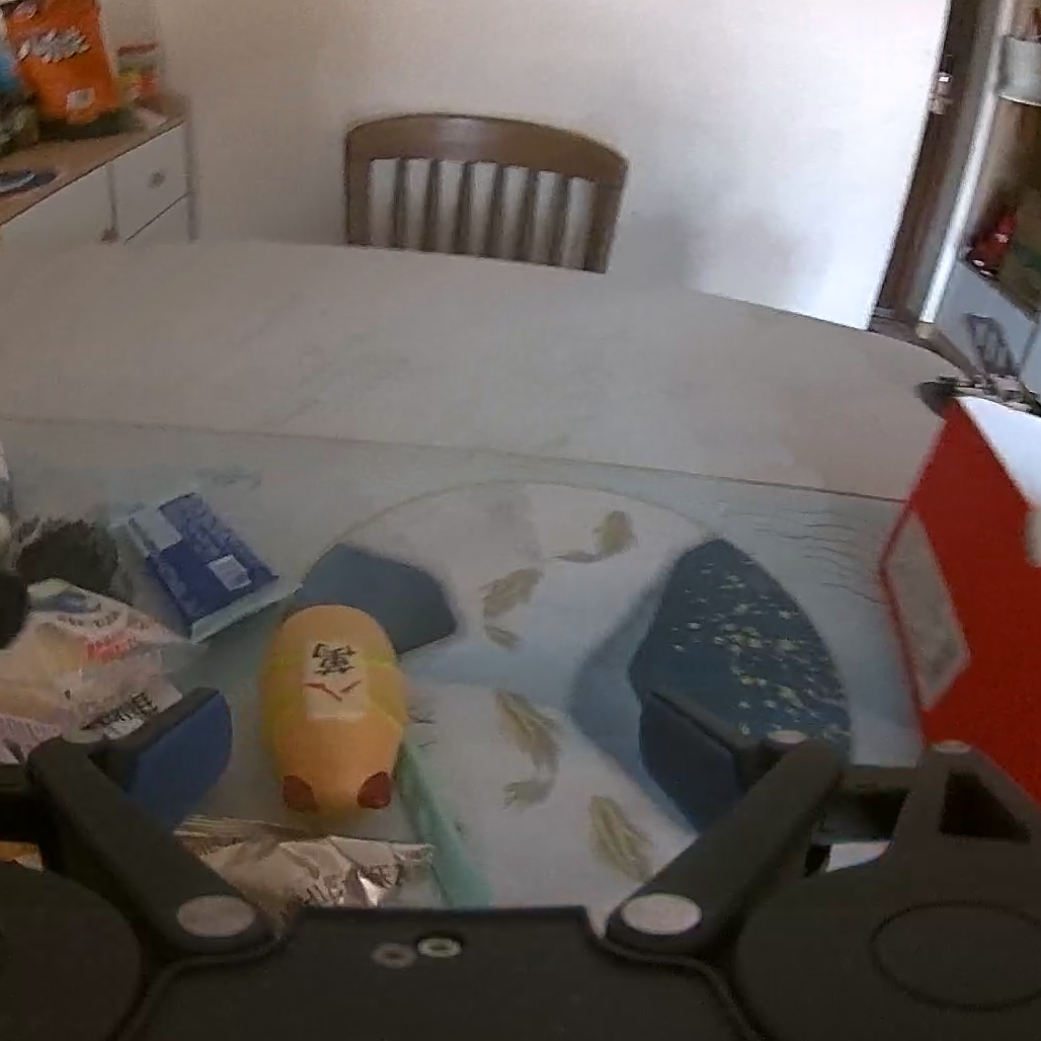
Determine the physical width of the yellow mouse-shaped toy. Use meters. A rough figure will do.
Answer:
0.05m
What depth does the camera see the yellow mouse-shaped toy at? Use meters. A rough figure will do.
Answer:
0.23m
